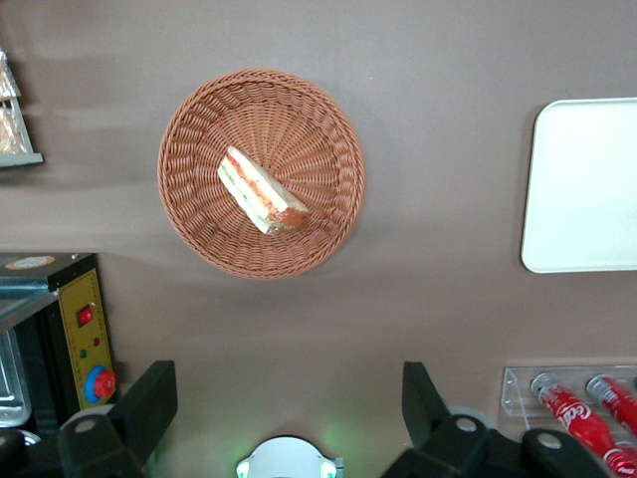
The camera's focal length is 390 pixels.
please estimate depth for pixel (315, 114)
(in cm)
54.2 centimeters
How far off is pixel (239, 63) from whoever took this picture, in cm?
55.3 centimeters
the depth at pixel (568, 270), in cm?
63.1 centimeters
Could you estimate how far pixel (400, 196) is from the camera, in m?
0.603 meters
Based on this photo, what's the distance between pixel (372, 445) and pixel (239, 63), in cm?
70.0 centimeters
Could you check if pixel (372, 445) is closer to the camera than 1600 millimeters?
Yes
